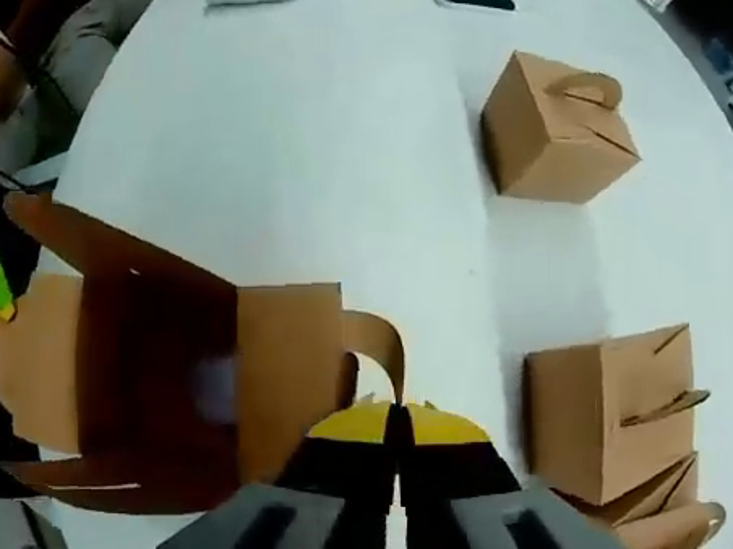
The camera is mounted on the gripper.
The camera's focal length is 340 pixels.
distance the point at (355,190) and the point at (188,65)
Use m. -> 0.245 m
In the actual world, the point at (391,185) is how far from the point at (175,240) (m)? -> 0.172 m
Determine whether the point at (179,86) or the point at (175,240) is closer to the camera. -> The point at (175,240)
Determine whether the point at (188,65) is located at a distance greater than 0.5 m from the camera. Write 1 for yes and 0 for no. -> 0
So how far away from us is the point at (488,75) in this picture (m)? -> 0.305 m
